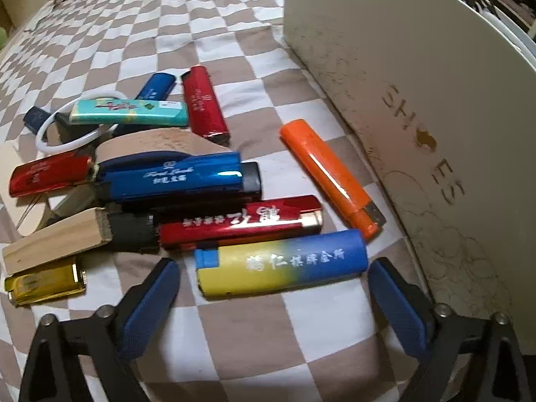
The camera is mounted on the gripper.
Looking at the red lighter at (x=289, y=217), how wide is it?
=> 0.6 inches
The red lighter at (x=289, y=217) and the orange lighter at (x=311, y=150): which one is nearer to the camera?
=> the red lighter
